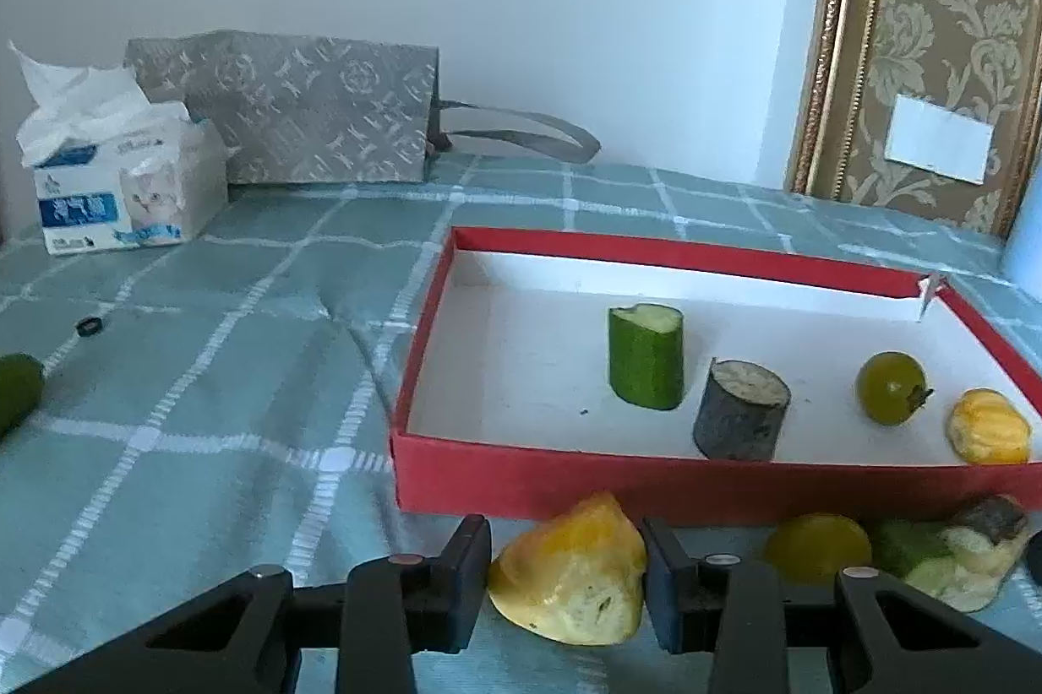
Which is closer: the yellow wedge near (570, 577), the tablecloth near (148, 357)?
Answer:
The yellow wedge, it seems.
How broad is the yellow wedge near (570, 577) in cm?
Answer:
I'd estimate 3.4 cm.
